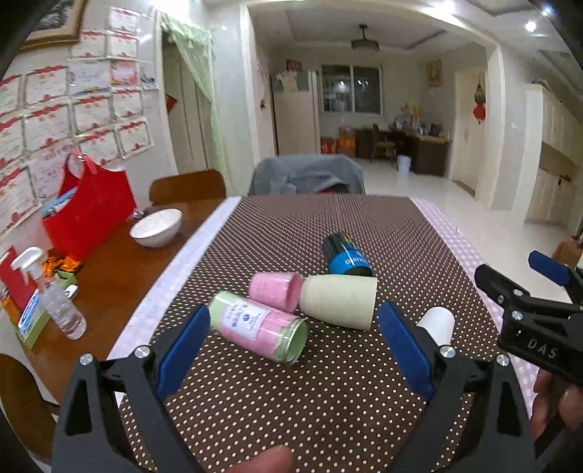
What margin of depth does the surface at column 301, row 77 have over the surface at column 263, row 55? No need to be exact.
The extra depth of the surface at column 301, row 77 over the surface at column 263, row 55 is 0.5 m.
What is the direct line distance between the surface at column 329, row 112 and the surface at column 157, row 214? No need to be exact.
Going straight from the surface at column 329, row 112 to the surface at column 157, row 214 covers 4.7 m.
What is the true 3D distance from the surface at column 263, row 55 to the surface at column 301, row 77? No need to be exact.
distance from the surface at column 263, row 55 to the surface at column 301, row 77 is roughly 0.7 m
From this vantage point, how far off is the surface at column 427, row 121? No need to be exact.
The camera's distance to the surface at column 427, row 121 comes out to 3.5 m.
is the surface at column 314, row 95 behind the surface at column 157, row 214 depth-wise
Yep.
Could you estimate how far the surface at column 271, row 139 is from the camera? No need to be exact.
Measured from the camera, the surface at column 271, row 139 is 3.1 m away.
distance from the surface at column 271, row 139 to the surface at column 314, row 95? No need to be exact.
distance from the surface at column 271, row 139 to the surface at column 314, row 95 is roughly 1.1 m
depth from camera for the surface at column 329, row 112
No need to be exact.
Relative to the camera, the surface at column 329, row 112 sits at a depth of 4.2 m.
